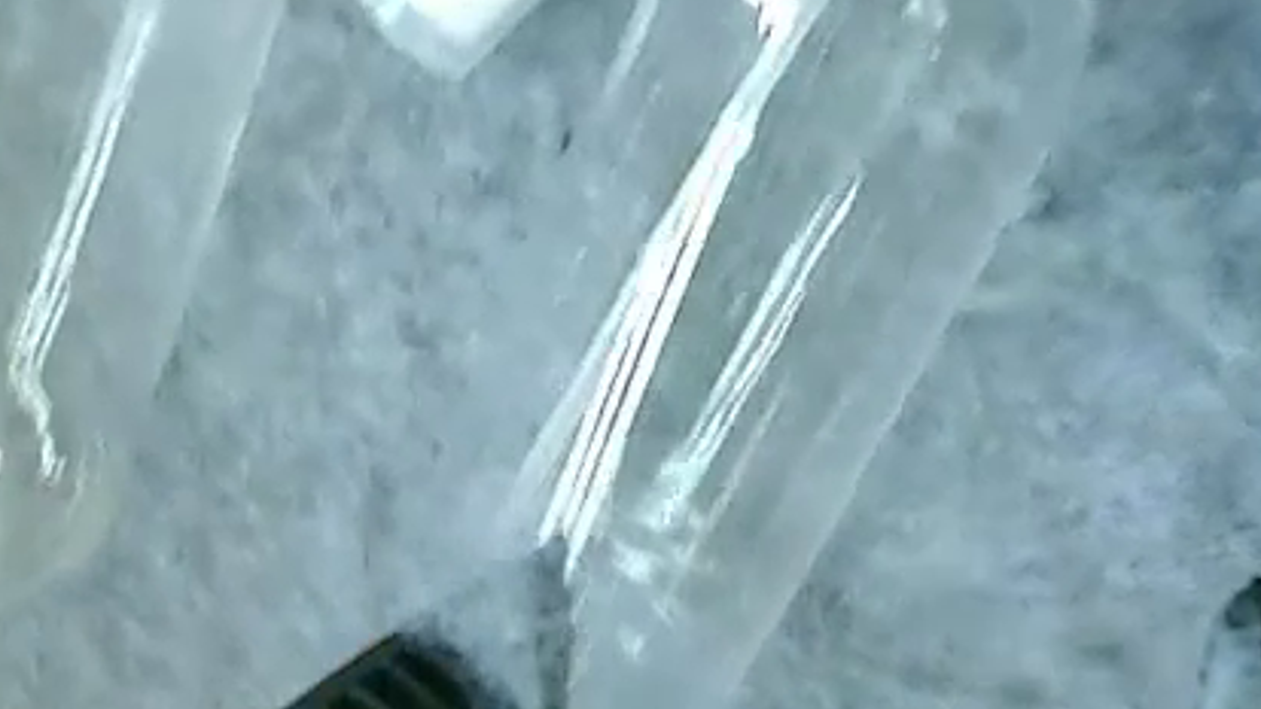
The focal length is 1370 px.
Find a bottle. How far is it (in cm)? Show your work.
Pixel: (851, 56)
Endpoints: (602, 111), (991, 252)
Apparent span = √((991 - 602)² + (252 - 111)²) = 414 px
Actual span ≈ 4.7 cm
Depth = focal length · actual span / apparent span = 1370 · 4.7 / 414 = 15.6 cm
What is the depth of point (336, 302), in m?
0.180
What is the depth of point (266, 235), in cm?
17.9
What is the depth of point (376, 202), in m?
0.173
